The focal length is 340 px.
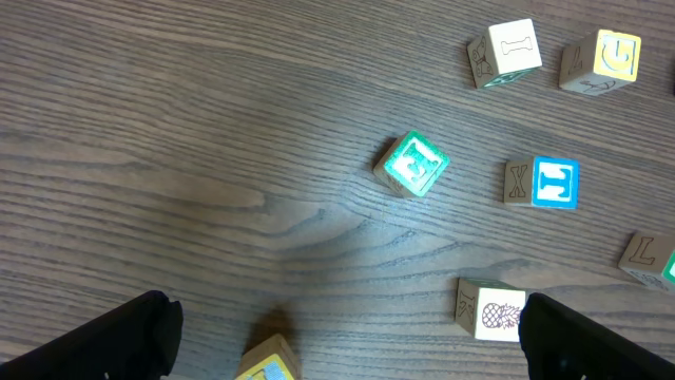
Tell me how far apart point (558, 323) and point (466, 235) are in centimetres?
16.1

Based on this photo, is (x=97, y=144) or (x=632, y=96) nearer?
(x=97, y=144)

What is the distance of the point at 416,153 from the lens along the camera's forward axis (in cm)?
20.2

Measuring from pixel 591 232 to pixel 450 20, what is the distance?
182mm

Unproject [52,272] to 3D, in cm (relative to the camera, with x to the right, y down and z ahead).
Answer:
(-17.6, 5.0, 20.8)

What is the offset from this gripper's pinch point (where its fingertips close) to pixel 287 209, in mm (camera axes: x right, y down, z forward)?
(-33, -22, 129)

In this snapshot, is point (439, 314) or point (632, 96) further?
point (632, 96)

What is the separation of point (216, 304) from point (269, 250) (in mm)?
47

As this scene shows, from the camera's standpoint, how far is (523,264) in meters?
0.238

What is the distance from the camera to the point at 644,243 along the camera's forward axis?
236mm

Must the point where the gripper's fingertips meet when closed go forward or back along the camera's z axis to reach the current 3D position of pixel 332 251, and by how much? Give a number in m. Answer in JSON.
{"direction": "forward", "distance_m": 0.130}

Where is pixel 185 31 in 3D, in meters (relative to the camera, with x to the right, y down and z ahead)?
(-0.101, -0.104, 0.222)

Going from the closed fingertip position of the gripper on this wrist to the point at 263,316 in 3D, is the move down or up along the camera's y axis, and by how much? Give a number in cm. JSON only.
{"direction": "down", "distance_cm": 4.7}

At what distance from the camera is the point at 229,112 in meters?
0.223

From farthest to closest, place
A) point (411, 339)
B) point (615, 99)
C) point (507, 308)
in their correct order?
1. point (615, 99)
2. point (411, 339)
3. point (507, 308)

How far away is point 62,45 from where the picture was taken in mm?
214

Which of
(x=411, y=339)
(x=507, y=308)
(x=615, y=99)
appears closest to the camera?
(x=507, y=308)

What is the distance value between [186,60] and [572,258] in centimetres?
29.8

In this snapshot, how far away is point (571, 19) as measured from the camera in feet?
0.821

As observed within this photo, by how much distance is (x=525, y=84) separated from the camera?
24.4 centimetres

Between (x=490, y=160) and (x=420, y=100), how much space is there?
0.213 feet

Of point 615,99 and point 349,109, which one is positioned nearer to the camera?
point 349,109

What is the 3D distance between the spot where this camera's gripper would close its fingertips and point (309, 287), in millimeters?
132

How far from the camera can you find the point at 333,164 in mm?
228

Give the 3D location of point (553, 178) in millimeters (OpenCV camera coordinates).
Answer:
(132, -7, 210)

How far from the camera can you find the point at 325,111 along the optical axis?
0.751 feet

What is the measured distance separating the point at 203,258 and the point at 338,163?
0.106 meters
